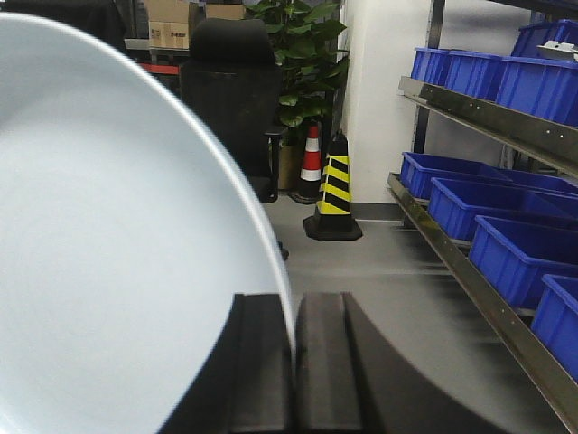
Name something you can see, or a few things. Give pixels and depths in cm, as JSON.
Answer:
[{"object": "blue bins", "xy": [470, 208], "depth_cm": 173.2}, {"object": "plate", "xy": [109, 227], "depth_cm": 15.5}, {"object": "traffic cone", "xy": [336, 185], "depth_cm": 250.0}]

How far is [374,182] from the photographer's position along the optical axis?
2.697m

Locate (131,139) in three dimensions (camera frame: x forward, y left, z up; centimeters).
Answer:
(14.5, 5.1, 2.0)

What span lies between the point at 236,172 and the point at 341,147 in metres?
2.371

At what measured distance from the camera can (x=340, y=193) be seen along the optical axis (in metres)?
2.509

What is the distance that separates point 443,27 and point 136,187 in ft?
8.235

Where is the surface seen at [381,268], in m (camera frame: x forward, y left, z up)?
(2.253, -0.461, -0.332)

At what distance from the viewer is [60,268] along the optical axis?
0.162 meters

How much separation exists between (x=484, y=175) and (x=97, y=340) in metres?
2.433

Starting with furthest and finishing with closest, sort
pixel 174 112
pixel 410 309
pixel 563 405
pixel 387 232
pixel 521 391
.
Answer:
pixel 387 232 → pixel 410 309 → pixel 521 391 → pixel 563 405 → pixel 174 112

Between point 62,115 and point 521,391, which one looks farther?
point 521,391

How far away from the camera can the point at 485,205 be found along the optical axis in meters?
2.040

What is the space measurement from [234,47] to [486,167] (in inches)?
55.48

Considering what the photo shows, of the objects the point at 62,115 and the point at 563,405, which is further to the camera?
the point at 563,405

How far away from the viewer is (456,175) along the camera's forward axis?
2153mm

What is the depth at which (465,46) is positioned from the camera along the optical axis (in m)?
2.363

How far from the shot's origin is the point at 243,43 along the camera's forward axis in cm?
201.9

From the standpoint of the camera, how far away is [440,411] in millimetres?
66
